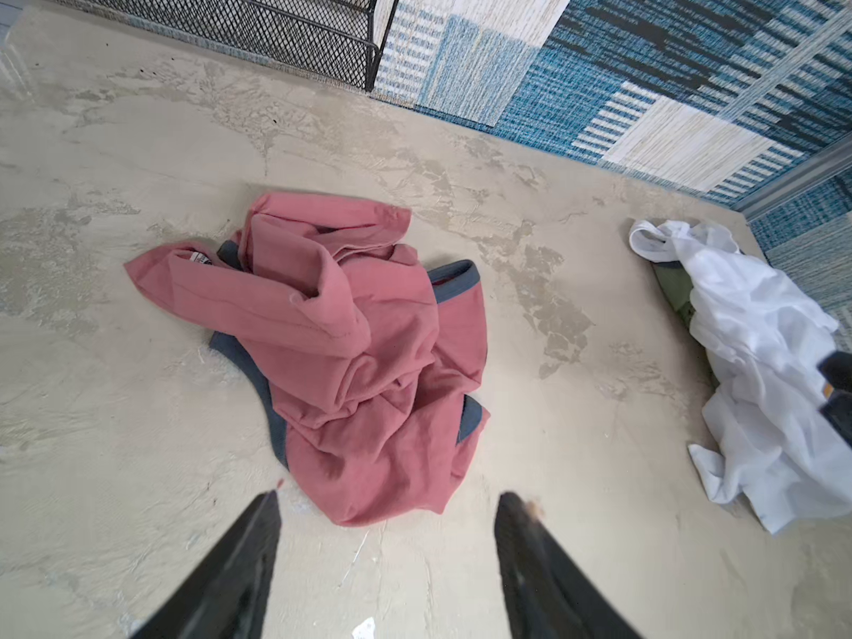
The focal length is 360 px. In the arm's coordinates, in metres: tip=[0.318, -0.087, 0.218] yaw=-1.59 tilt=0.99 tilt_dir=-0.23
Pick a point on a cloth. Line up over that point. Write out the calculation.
Cloth: pixel (401, 376)
Where the gripper would land: (299, 516)
Gap right in the image ≈ 0.057 m
Gap up in the image ≈ 0.085 m
Image right, in the arm's axes = (cos(yaw), sin(yaw)) = (cos(-1.59), sin(-1.59)) = (-0.019, -1.000)
Image up, in the arm's axes = (-sin(yaw), cos(yaw)) = (1.000, -0.019)
Move = gap right · image right + gap up · image up = 0.057 · (-0.019, -1.000) + 0.085 · (1.000, -0.019) = (0.084, -0.059) m
Goal = tip + move = (0.318, -0.087) + (0.084, -0.059) = (0.402, -0.146) m
Length of the move = √(0.084² + (-0.059)²) = 0.103 m
Lined up to begin with (within 0.02 m)? 0.103 ≥ 0.02, so no
